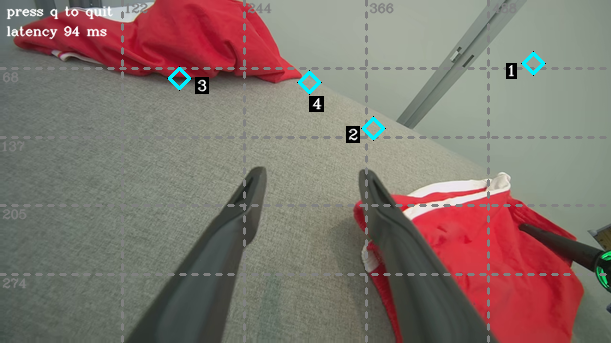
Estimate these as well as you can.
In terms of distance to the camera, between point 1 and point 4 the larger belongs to point 1.
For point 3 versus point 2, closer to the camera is point 3.
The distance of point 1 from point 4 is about 23.9 inches.
